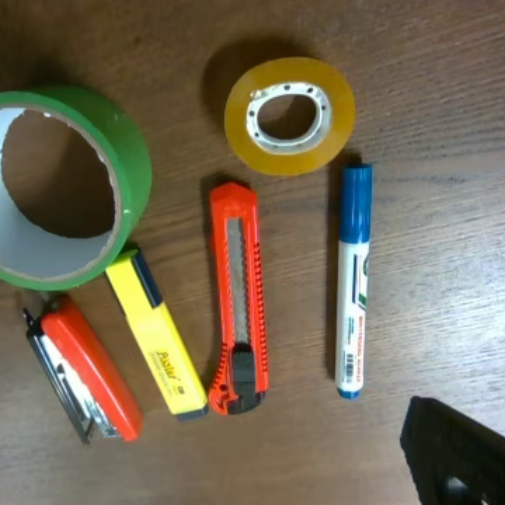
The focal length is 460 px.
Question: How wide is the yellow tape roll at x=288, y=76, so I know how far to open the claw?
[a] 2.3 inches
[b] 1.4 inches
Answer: a

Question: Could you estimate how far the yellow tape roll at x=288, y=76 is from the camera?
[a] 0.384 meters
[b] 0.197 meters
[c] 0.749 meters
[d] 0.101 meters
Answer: b

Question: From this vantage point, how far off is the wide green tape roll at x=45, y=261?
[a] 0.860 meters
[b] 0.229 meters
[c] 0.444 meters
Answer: b

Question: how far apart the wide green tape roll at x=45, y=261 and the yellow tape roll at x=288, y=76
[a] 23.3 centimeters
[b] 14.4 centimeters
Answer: b

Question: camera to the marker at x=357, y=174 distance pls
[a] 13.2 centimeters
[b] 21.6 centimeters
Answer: b

